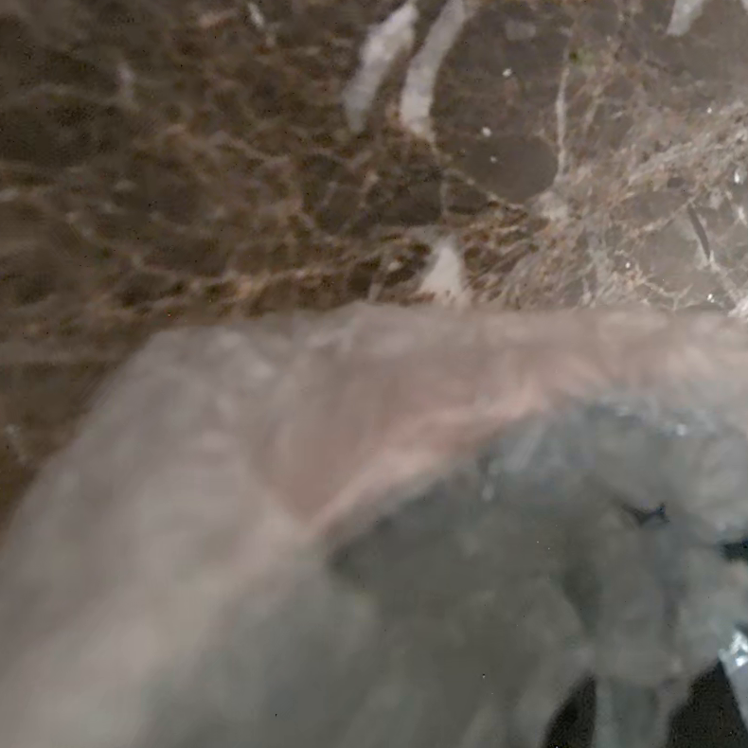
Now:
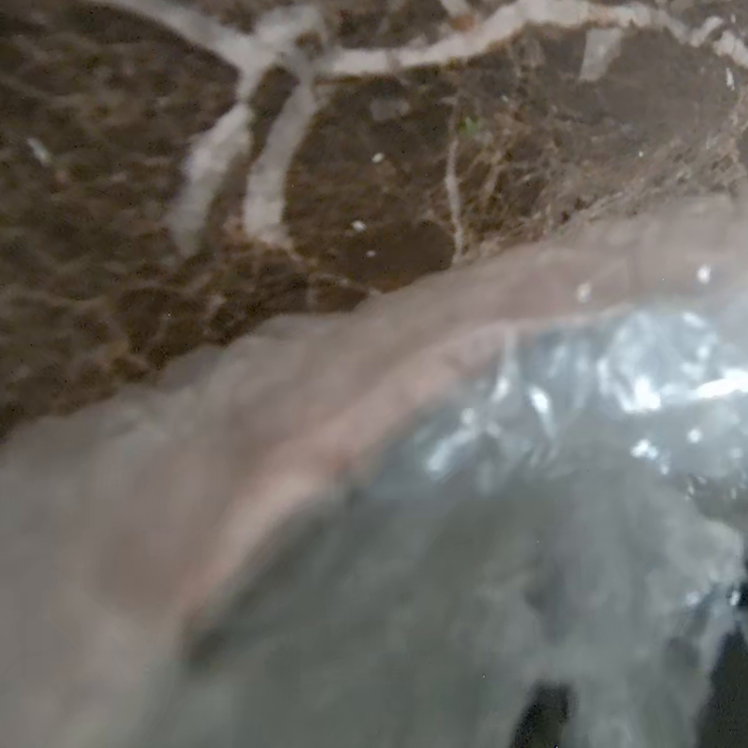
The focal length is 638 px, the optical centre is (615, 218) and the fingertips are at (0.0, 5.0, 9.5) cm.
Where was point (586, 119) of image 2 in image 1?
[669, 70]
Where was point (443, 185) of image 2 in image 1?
[554, 108]
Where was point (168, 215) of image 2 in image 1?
[344, 92]
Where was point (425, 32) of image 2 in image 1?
out of view
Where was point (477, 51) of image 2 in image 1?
out of view
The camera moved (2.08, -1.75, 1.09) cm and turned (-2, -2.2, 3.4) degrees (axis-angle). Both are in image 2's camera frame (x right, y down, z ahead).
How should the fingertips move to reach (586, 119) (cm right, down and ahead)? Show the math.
Same point in image 1: (669, 70)
Lens distortion: small
Corrected for the turn = (669, 70) rotated by (2, 2.2, -3.4) degrees = (685, 42)
Shift in x = 685 - 586 = 99 px
Pixels from centre = 685 - 615 = 70 px
Depth = (focal length × move right - pixels from centre × move ahead) / shift = (638 × 2.08 - 70 × 1.09) / 99 = (1327.04 - 76.3) / 99 = 1250.74 / 99 = 12.6 cm
Right of the camera ≈ -0.6 cm
Down from the camera ≈ -1.8 cm
From the fingertips = (right, down, depth) - fingertips = (-0.6, -1.8, 12.6) - (0.0, 5.0, 9.5) = (-0.6, -6.8, 3.1) cm
If I closed now, would that point be between the fingertips? no
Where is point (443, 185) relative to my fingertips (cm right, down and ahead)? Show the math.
Same point in image 1: (554, 108)
Lens distortion: small
Corrected for the turn = (554, 108) rotated by (2, 2.2, -3.4) degrees = (571, 88)
Shift in x = 571 - 443 = 128 px
Pixels from centre = 571 - 615 = -44 px
Depth = (focal length × move right - pixels from centre × move ahead) / shift = (638 × 2.08 - (-44) × 1.09) / 128 = (1327.04 - (-47.96)) / 128 = 1375 / 128 = 10.7 cm
Right of the camera = (x - centre x) × depth / focal length = (443 - 615) × 10.7 / 638 = -2.9 cm
Down from the camera = (y - centre y) × depth / focal length = (185 - 218) × 10.7 / 638 = -0.6 cm
From the fingertips = (right, down, depth) - fingertips = (-2.9, -0.6, 10.7) - (0.0, 5.0, 9.5) = (-2.9, -5.6, 1.2) cm
If I closed now, would that point be between the fingertips? no
